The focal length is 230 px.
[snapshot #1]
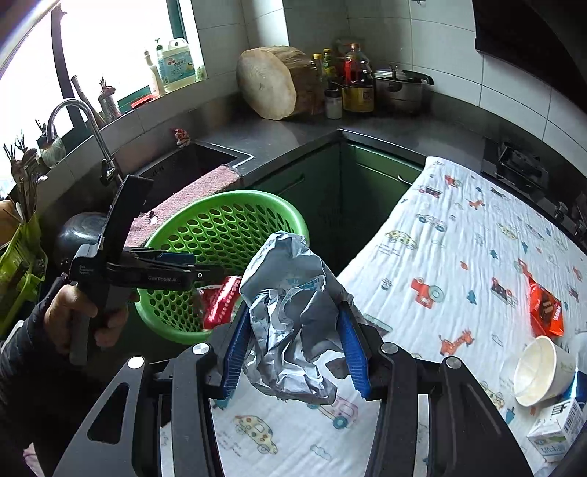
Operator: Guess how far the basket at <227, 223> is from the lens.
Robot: 0.419 meters
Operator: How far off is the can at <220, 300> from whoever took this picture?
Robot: 0.346 meters
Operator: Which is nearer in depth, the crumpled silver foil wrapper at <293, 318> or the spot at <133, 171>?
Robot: the crumpled silver foil wrapper at <293, 318>
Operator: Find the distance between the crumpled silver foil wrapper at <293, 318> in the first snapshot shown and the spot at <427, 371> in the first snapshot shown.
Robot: 0.063 meters
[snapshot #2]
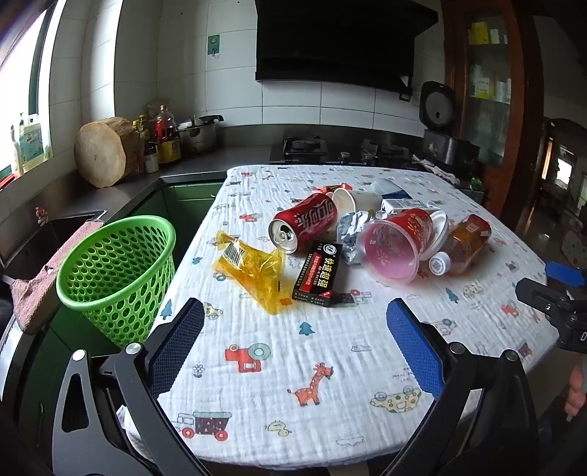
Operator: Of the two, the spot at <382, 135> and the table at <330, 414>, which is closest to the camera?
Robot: the table at <330, 414>
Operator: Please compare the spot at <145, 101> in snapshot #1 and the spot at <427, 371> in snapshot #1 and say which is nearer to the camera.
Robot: the spot at <427, 371> in snapshot #1
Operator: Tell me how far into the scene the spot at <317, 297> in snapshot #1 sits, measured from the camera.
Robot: 0.102 meters
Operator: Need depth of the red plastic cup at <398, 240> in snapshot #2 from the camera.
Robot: 0.328 meters
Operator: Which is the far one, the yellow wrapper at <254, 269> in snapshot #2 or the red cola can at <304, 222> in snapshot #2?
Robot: the red cola can
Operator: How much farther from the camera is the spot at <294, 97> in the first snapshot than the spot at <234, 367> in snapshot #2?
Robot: 0.396 meters
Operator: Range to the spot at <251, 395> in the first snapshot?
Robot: 0.181 meters
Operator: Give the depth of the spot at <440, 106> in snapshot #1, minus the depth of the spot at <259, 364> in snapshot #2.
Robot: 0.484 meters
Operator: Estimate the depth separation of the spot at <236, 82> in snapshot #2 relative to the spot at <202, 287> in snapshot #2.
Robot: 0.738 meters
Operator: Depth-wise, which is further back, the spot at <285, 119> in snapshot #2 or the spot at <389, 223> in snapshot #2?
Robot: the spot at <285, 119> in snapshot #2
